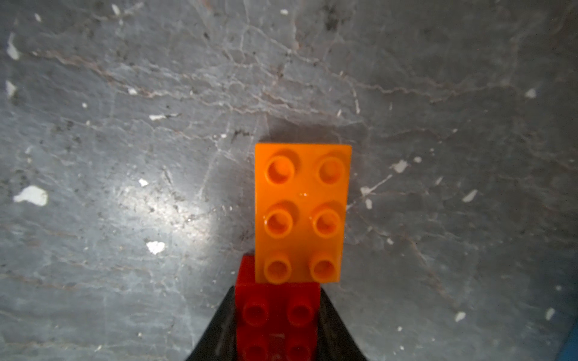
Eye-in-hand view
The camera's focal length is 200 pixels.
The range from the camera to the surface at (501,78) is 8.2 centimeters.
The estimated depth of the surface at (191,252) from the camera is 9.1 centimeters.
Between the surface at (490,292) and the surface at (285,176), the one that lies farther from the camera is the surface at (490,292).
A straight line from the surface at (191,252) to the surface at (360,91) would be 9.6 centimeters long.
